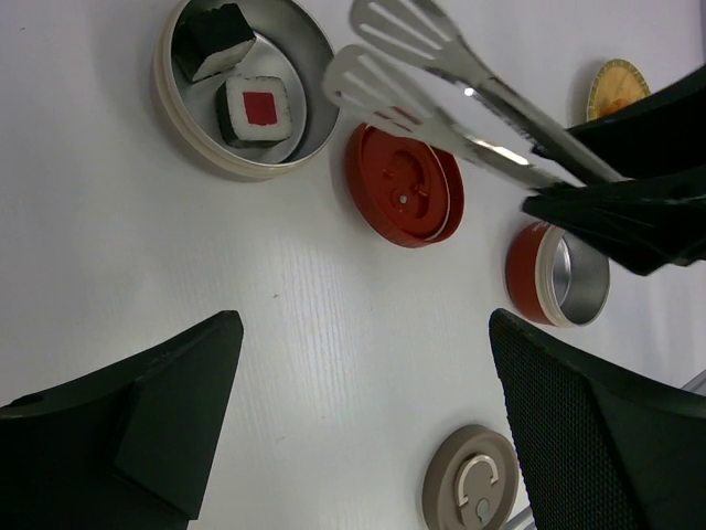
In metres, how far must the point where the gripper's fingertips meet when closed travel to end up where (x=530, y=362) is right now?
0.058

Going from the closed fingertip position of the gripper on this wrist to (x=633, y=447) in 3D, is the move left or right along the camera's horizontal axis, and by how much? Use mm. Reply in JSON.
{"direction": "right", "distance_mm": 43}

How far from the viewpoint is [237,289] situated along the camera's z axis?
11.90 inches

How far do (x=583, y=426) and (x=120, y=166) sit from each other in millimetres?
276

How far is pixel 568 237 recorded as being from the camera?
486mm

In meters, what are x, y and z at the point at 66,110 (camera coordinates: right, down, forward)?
(-0.169, -0.090, 0.247)

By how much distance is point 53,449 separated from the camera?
0.062m

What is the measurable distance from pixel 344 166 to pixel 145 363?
10.12 inches

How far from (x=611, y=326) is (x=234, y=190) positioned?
525 millimetres

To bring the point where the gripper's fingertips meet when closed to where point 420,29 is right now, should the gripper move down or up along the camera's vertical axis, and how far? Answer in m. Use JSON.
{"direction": "up", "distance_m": 0.125}

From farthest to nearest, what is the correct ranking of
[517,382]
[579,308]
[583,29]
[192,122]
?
[583,29] → [579,308] → [192,122] → [517,382]

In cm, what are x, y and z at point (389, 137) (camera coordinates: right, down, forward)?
(2.6, -10.5, 35.3)

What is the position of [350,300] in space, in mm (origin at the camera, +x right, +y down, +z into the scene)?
(-7, 29, 352)

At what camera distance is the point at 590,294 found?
47.8 centimetres

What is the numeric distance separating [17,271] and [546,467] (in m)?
0.273

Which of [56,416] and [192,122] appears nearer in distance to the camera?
[56,416]

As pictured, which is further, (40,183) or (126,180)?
(126,180)

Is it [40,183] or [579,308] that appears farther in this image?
[579,308]

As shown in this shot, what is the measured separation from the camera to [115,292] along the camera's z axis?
0.261 meters

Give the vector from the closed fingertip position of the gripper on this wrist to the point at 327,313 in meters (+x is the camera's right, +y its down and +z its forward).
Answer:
(-0.026, 0.018, 0.192)

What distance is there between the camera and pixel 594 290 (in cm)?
47.7

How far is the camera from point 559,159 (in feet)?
0.752

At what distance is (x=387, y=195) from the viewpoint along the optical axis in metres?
0.344

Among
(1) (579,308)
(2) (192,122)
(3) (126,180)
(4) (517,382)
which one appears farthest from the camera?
(1) (579,308)

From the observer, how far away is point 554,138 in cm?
21.6

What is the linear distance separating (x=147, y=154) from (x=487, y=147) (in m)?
0.206
